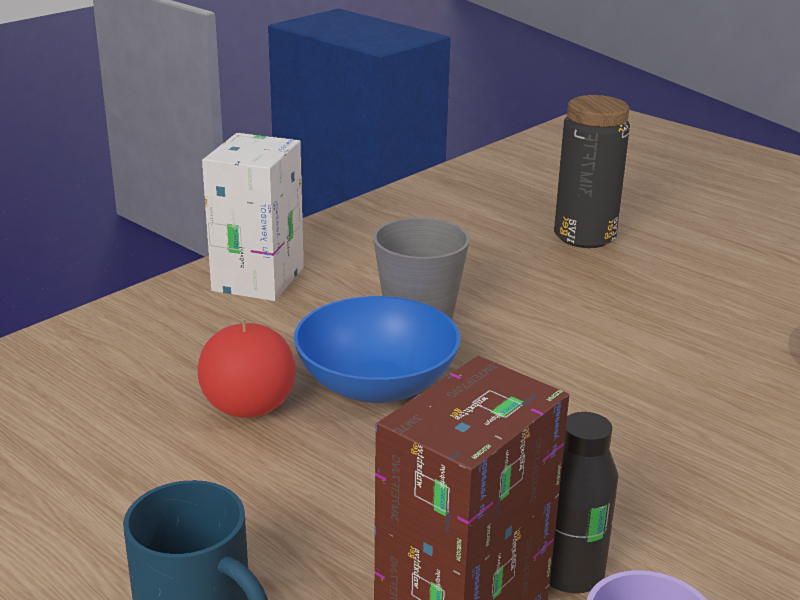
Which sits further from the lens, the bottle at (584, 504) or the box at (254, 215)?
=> box
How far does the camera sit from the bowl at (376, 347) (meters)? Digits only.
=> 0.97
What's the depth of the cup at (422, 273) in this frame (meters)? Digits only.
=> 0.96
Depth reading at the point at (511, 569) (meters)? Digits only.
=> 0.65
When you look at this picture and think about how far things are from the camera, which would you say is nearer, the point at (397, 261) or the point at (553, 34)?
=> point at (397, 261)
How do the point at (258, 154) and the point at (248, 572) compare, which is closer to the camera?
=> point at (248, 572)
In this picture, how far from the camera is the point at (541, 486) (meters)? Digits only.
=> 0.65
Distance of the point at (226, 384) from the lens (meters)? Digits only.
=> 0.85
